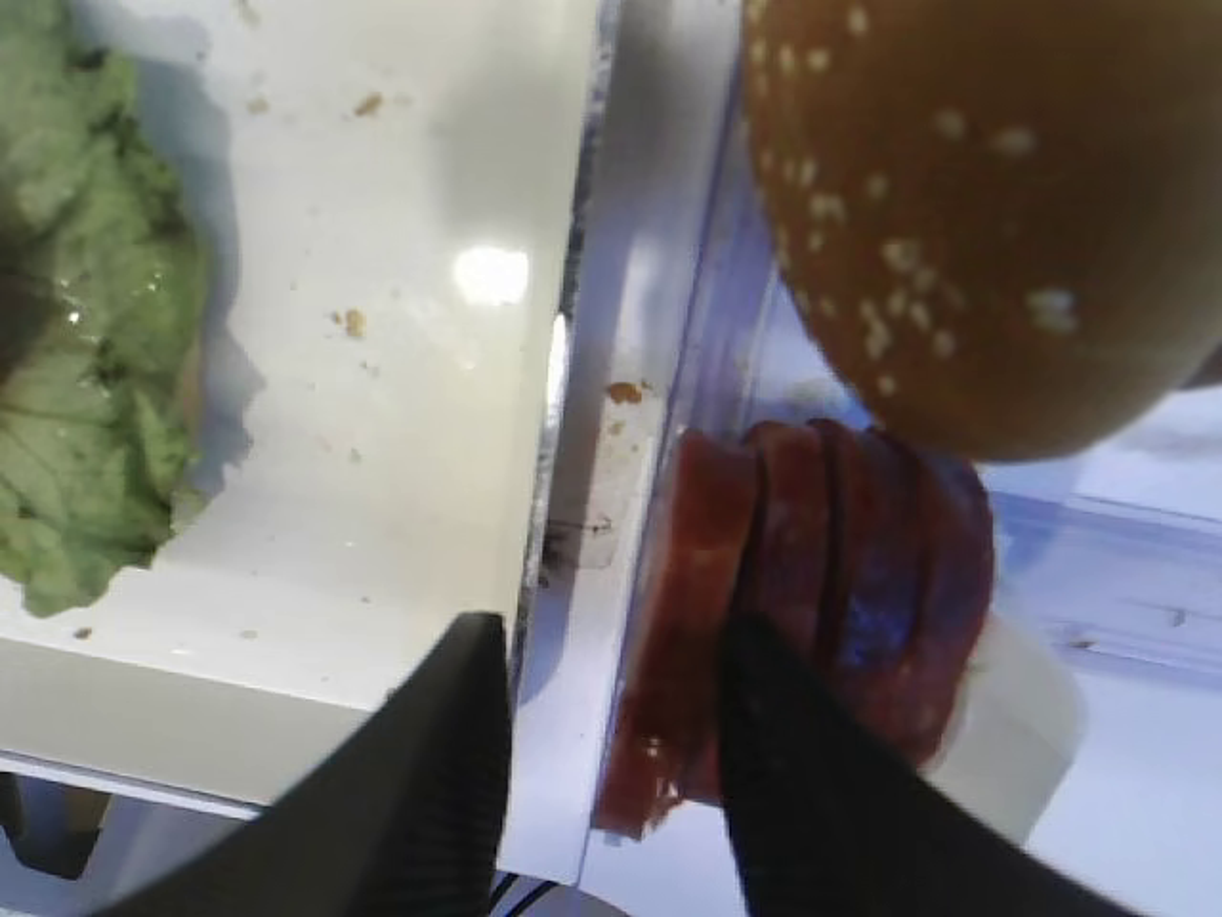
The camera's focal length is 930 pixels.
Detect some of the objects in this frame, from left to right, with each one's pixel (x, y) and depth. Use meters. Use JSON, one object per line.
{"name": "green lettuce leaf", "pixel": [104, 268], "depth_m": 0.156}
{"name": "white tray", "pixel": [380, 190], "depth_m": 0.166}
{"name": "sesame burger bun", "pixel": [999, 222], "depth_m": 0.071}
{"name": "clear plastic container", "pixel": [1108, 553], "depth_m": 0.184}

